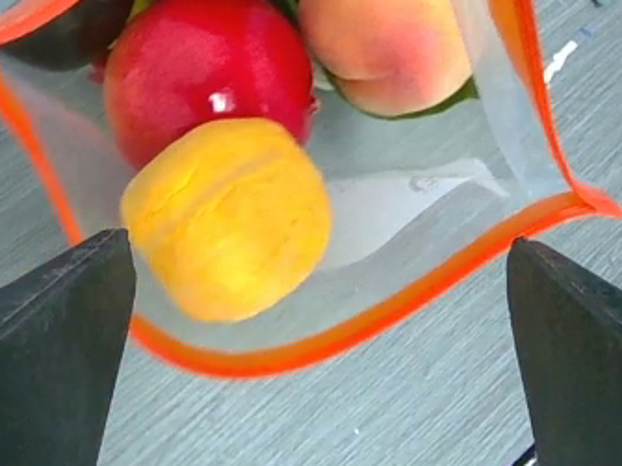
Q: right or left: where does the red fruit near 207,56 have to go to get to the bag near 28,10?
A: left
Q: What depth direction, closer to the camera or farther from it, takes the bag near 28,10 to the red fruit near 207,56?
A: farther
